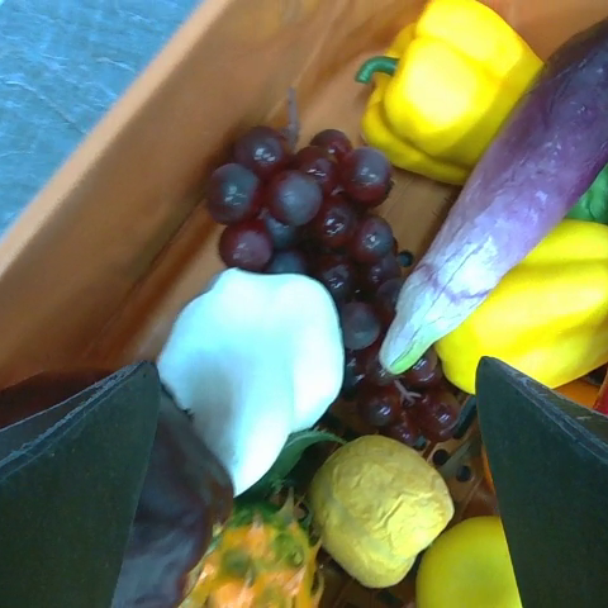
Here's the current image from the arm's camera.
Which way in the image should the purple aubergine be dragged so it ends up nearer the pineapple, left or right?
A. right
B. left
B
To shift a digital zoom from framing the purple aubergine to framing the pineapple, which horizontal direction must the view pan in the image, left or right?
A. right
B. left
B
